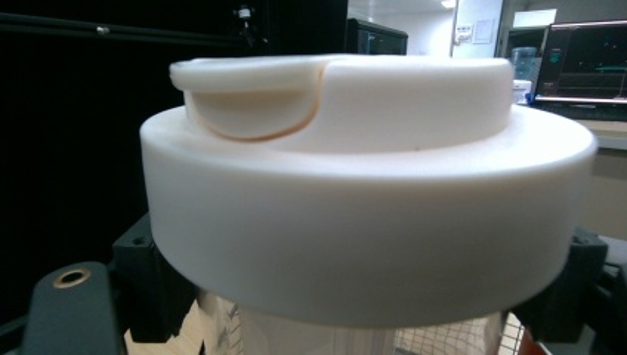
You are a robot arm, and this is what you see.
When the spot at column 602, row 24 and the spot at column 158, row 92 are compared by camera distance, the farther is the spot at column 602, row 24.
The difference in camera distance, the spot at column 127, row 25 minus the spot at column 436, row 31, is -2.9 m.
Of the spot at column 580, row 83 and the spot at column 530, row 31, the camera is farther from the spot at column 530, row 31.
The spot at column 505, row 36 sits 3.7 m from the camera.
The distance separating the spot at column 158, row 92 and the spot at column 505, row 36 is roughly 4.1 m.
